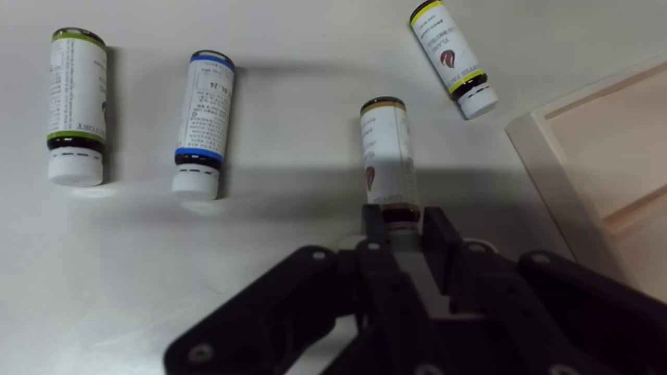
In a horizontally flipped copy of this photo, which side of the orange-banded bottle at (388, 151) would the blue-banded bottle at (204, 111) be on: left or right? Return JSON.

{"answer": "right"}

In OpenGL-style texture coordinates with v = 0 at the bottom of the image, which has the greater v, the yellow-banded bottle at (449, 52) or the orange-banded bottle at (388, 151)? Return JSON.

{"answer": "the yellow-banded bottle"}

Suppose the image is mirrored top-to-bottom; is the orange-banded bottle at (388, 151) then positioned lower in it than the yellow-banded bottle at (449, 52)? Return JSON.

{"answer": "no"}

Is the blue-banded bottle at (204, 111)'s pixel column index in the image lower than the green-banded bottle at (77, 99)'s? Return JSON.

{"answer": "no"}

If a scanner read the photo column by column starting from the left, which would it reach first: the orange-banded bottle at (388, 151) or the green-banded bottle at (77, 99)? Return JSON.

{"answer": "the green-banded bottle"}

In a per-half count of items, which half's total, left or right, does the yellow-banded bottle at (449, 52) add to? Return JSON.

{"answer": "right"}

